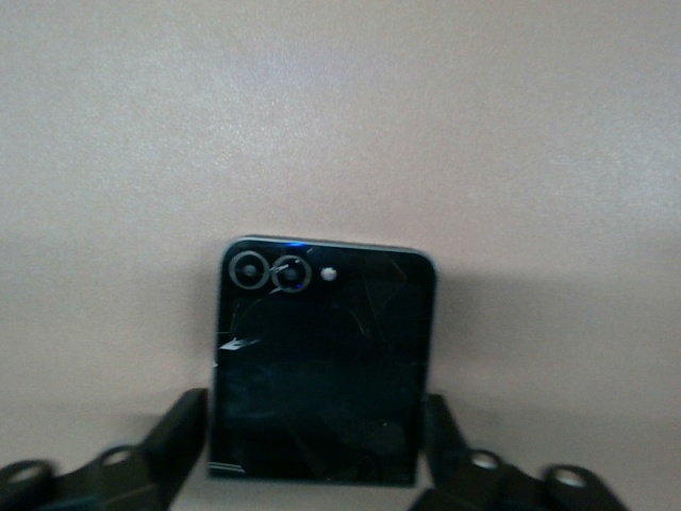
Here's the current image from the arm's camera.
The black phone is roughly 6.9 cm across.
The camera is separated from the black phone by 13.3 cm.
